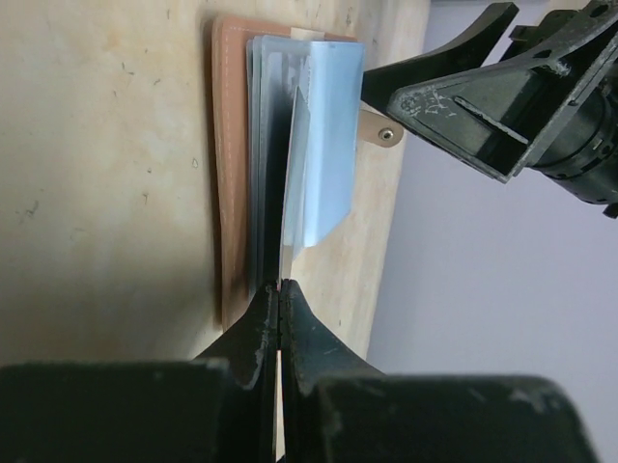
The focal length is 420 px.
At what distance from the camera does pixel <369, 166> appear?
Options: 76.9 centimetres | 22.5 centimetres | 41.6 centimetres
41.6 centimetres
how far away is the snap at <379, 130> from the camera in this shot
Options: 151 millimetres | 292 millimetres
292 millimetres
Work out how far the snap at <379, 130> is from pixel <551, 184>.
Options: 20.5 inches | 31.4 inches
20.5 inches
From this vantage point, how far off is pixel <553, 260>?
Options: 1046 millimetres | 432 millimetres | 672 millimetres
672 millimetres
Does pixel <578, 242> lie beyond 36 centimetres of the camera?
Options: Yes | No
Yes
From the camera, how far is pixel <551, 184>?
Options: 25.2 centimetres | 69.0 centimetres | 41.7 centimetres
69.0 centimetres
